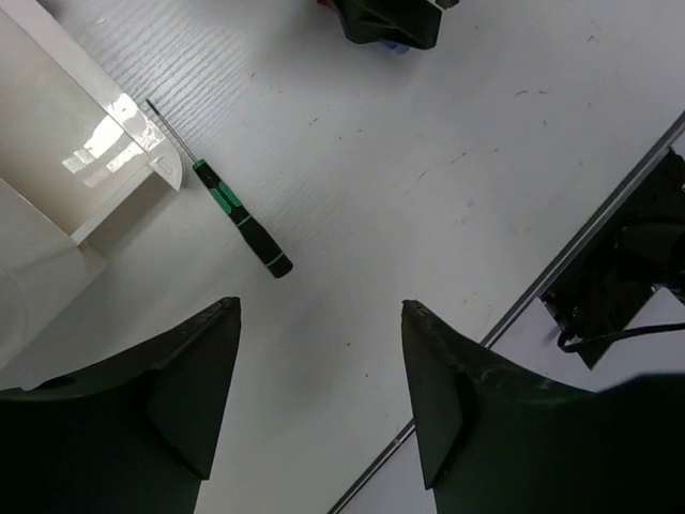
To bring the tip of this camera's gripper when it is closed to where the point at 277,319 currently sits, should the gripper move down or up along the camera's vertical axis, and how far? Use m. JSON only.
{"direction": "down", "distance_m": 0.028}

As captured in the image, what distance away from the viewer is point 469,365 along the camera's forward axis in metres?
0.087

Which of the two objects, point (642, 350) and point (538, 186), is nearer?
point (538, 186)

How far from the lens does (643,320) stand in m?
0.454

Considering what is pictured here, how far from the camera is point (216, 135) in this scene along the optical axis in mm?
288

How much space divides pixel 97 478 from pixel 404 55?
328 millimetres

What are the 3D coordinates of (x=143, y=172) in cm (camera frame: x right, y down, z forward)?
(-9.6, -4.5, 21.1)

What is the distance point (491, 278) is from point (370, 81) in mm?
201

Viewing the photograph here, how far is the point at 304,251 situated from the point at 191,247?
0.271ft

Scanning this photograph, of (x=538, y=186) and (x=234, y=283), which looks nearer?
(x=234, y=283)

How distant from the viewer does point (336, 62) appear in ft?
0.995

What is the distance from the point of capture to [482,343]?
391 mm

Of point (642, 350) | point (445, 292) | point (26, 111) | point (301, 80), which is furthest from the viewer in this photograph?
point (642, 350)

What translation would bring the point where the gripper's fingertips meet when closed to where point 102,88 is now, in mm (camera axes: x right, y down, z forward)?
(-105, -99, 49)

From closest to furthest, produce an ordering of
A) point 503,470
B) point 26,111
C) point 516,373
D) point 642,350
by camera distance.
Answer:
point 503,470 → point 516,373 → point 26,111 → point 642,350

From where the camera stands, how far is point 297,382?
34.0 cm

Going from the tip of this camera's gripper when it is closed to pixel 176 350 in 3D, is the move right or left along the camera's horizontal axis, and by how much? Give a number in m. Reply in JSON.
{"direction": "left", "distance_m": 0.030}

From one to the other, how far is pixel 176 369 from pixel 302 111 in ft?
0.814

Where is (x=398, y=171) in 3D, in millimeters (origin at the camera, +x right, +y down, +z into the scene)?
(51, -71, 334)

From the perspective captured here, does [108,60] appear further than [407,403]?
No

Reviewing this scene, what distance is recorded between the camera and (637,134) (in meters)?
0.403

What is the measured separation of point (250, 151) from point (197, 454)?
230 millimetres

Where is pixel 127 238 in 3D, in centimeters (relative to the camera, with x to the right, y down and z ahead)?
(-13.9, -1.5, 28.2)

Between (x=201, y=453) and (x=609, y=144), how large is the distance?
0.441m

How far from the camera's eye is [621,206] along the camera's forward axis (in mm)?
407

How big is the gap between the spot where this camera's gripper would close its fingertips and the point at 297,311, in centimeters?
18.3

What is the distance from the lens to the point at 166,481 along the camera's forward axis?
88mm
